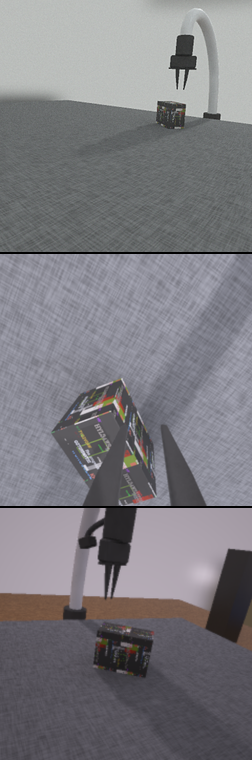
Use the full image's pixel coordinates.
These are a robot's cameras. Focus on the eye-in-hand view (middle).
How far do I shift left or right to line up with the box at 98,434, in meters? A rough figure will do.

left 0.05 meters

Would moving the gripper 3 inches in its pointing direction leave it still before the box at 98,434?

no

